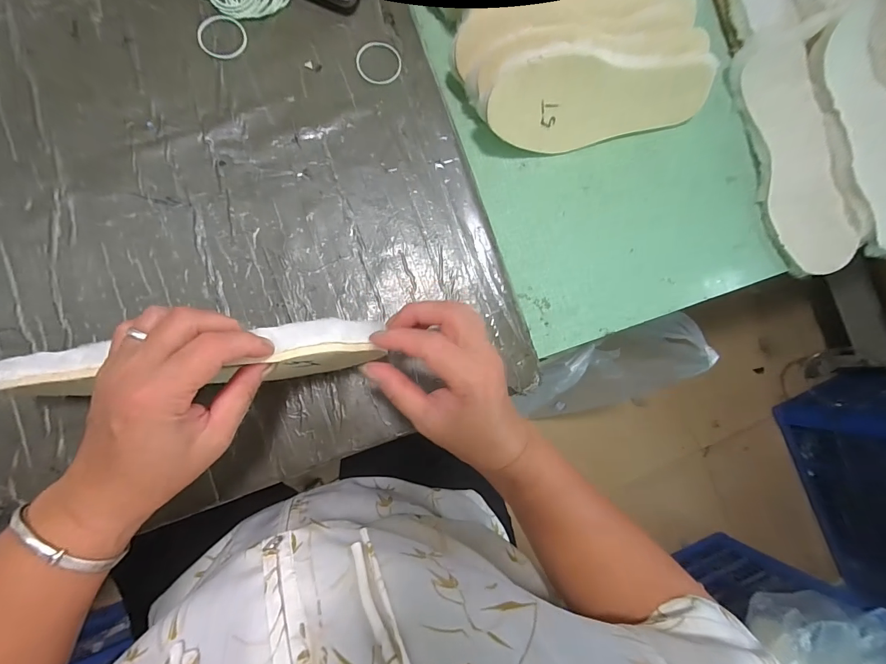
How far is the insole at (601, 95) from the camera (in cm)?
42.5
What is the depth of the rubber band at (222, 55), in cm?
36.5
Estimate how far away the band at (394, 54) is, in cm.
37.6
